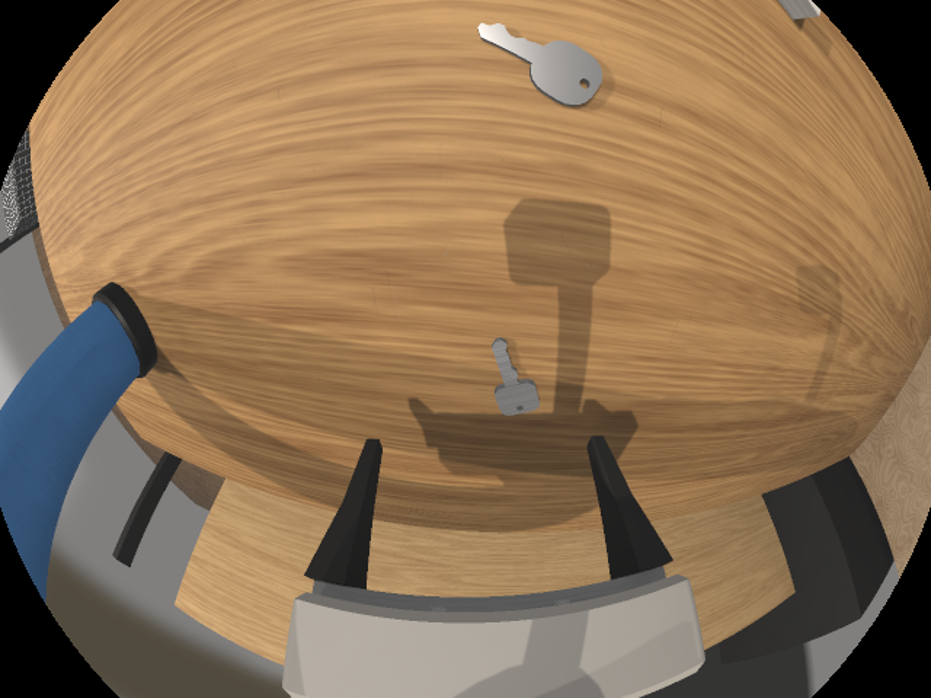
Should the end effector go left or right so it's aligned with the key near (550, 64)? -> right
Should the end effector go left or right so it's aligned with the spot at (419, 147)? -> left
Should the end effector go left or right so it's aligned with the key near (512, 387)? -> right
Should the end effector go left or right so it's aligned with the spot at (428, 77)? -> left
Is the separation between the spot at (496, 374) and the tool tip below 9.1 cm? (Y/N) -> Y
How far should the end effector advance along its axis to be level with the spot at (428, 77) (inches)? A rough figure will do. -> roughly 2 in
